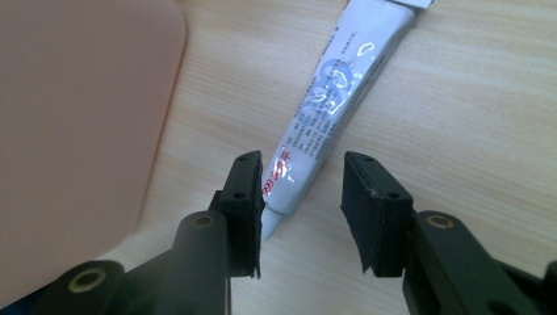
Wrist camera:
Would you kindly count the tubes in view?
There is one tube in view.
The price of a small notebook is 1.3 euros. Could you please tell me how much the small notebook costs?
The small notebook costs 1.3 euros.
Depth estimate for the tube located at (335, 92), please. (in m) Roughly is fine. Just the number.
0.12
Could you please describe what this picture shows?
A white tube with printed text lies on a light wood-grain surface between the black fingers of a gripper, with a smooth pinkish-beige object at the left.
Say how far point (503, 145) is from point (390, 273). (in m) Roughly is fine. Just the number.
0.09
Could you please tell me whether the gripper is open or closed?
The gripper is open.
